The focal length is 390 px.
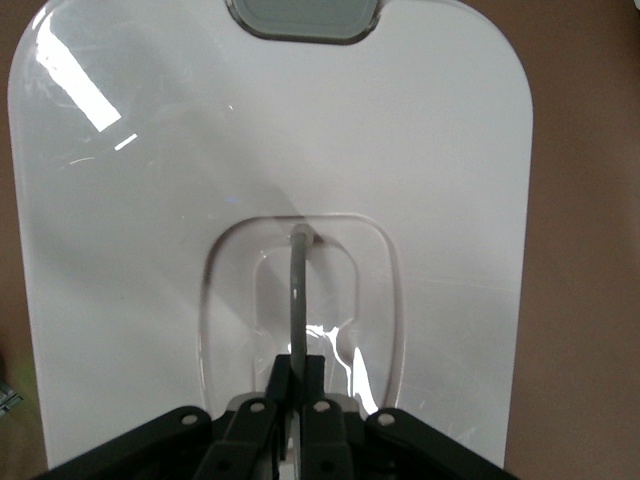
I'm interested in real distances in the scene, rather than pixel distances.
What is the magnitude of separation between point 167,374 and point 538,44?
0.51m

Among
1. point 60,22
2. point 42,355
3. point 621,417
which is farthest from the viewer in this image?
point 621,417

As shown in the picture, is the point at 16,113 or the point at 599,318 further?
the point at 599,318

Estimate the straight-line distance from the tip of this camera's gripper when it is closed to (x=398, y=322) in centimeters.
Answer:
6.4

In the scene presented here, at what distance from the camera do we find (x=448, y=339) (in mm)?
205

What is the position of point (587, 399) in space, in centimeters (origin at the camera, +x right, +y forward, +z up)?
(39.5, 57.4, -23.2)

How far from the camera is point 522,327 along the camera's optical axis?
544mm

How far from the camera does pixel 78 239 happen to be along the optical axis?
0.17m

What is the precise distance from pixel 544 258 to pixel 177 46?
51.5 centimetres

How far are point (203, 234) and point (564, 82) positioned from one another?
18.87 inches

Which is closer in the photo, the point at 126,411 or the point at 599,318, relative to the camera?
the point at 126,411

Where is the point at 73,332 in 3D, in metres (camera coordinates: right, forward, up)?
(-0.114, 0.175, -0.040)

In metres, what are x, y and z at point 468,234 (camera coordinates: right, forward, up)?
(0.074, 0.196, 0.005)

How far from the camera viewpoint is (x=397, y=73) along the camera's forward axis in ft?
0.58

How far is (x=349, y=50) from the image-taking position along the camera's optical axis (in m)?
0.17

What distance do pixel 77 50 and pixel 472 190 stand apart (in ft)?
0.60

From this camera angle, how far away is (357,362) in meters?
0.20

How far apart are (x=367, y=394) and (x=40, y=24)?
0.22 metres

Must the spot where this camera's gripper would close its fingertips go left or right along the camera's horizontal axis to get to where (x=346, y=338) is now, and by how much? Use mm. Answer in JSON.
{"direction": "right", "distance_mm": 22}

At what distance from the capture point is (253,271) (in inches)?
7.25

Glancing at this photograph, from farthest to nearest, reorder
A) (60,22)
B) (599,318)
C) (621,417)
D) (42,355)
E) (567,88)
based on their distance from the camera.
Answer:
(621,417), (599,318), (567,88), (42,355), (60,22)

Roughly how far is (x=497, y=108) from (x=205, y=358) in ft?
0.61

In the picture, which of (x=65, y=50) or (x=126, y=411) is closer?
(x=65, y=50)

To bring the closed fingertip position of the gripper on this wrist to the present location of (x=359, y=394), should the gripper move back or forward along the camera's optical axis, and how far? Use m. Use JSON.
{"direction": "forward", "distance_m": 0.039}

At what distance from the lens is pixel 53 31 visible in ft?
0.49

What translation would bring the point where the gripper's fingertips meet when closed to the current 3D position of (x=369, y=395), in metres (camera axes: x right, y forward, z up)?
(0.035, 0.040, -0.018)

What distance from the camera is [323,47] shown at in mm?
167
